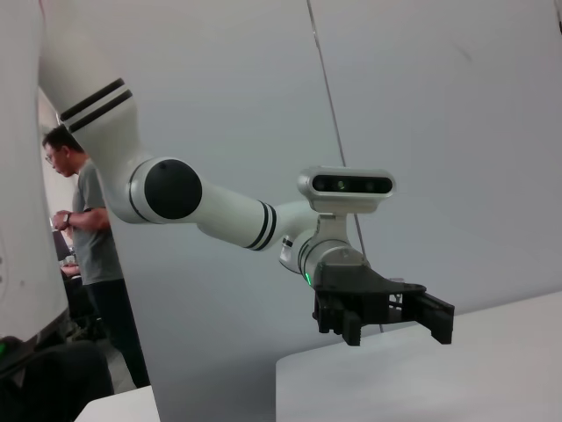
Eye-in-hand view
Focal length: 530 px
Q1. Along the viewing direction, how far away is pixel (219,297)?
A1. About 0.910 meters.

Q2. Along the viewing direction, how far away is pixel (240,149)?
A2. About 0.885 meters.

Q3. Along the viewing direction, how far away is pixel (477,337)?
A3. About 0.792 meters.

Q4. Along the viewing direction, how far away is pixel (403,275)?
A4. About 0.914 meters.

Q5. Along the viewing direction, how far away is pixel (245,297)?
A5. About 0.911 meters.

Q6. Along the viewing direction, how far away is pixel (519,241)?
A6. About 0.915 meters.

